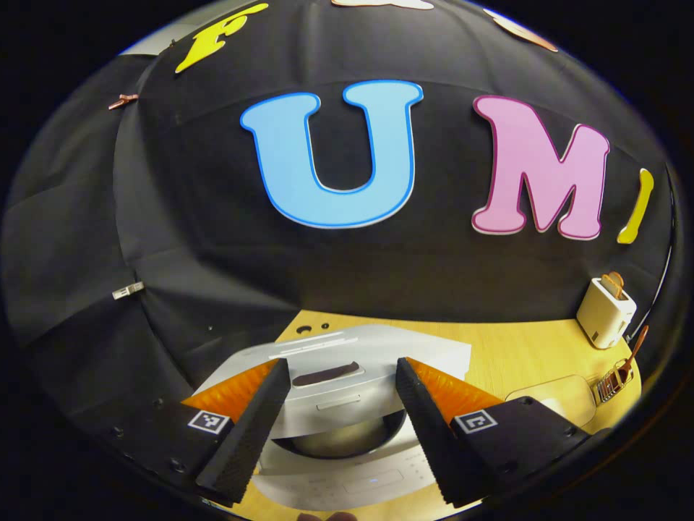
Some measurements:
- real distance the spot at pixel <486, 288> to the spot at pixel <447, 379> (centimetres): 46.6
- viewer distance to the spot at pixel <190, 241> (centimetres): 53.8
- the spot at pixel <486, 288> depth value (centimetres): 48.0
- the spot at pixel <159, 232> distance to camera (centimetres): 49.1
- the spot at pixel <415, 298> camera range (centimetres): 54.6
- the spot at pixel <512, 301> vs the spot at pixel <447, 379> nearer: spot at pixel <447, 379>
